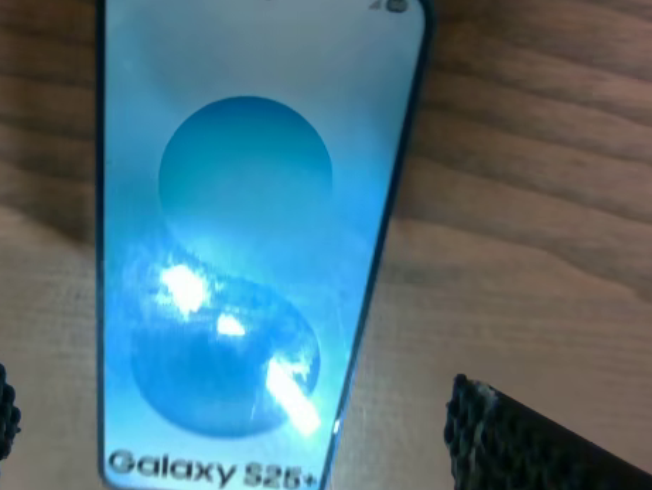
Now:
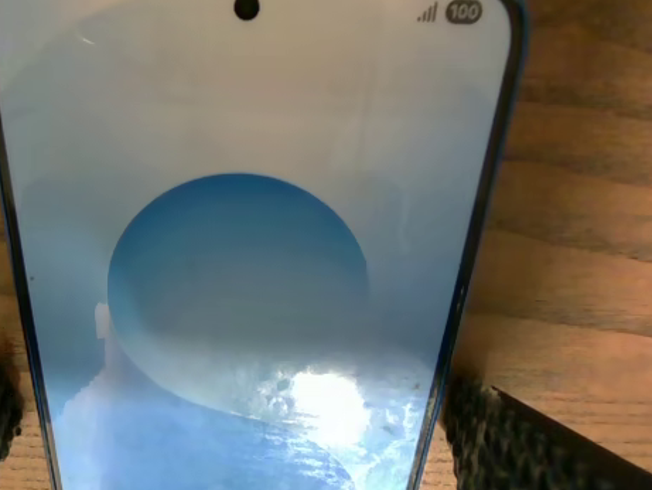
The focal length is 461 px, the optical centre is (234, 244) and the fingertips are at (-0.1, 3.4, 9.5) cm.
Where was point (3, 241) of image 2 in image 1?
[89, 138]
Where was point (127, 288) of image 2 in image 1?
[172, 176]
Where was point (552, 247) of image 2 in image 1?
[456, 173]
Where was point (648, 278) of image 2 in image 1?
[518, 200]
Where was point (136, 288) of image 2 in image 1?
[179, 171]
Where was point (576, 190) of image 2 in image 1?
[471, 134]
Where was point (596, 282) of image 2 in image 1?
[486, 201]
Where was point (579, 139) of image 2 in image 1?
[473, 98]
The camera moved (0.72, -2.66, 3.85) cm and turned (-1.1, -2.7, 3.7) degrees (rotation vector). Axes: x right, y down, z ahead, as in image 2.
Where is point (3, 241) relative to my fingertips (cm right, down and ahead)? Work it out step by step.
In image 1: (89, 138)
Lens distortion: small
With the camera's turn undone = (89, 138) rotated by (1.1, 2.7, -3.7) degrees = (105, 139)
Shift in x = 105 - 3 = 102 px
Pixels from centre = 105 - 234 = -129 px
Depth = (focal length × move right - pixels from centre × move ahead) / shift = (461 × 0.72 - (-129) × 3.85) / 102 = (331.92 - (-496.65)) / 102 = 828.57 / 102 = 8.1 cm
Right of the camera = (x - centre x) × depth / focal length = (3 - 234) × 8.1 / 461 = -4.1 cm
Down from the camera = (y - centre y) × depth / focal length = (241 - 244) × 8.1 / 461 = -0.1 cm
From the fingertips = (right, down, depth) - fingertips = (-4.1, -0.1, 8.1) - (-0.1, 3.4, 9.5) = (-4.0, -3.5, -1.4) cm
Is that point where the fingertips would close? no
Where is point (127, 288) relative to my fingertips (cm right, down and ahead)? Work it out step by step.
In image 1: (172, 176)
Lens distortion: small
With the camera's turn undone = (172, 176) rotated by (1.1, 2.7, -3.7) degrees = (189, 171)
Shift in y = 171 - 288 = -117 px
Pixels from centre = 171 - 244 = -73 px
Depth = (focal length × move down - pixels from centre × move ahead) / shift = (461 × (-2.66) - (-73) × 3.85) / (-117) = (-1226.26 - (-281.05)) / (-117) = -945.21 / (-117) = 8.1 cm
Right of the camera = (x - centre x) × depth / focal length = (127 - 234) × 8.1 / 461 = -1.9 cm
Down from the camera = (y - centre y) × depth / focal length = (288 - 244) × 8.1 / 461 = 0.8 cm
From the fingertips = (right, down, depth) - fingertips = (-1.9, 0.8, 8.1) - (-0.1, 3.4, 9.5) = (-1.8, -2.6, -1.4) cm
Is that point where the fingertips would close? no
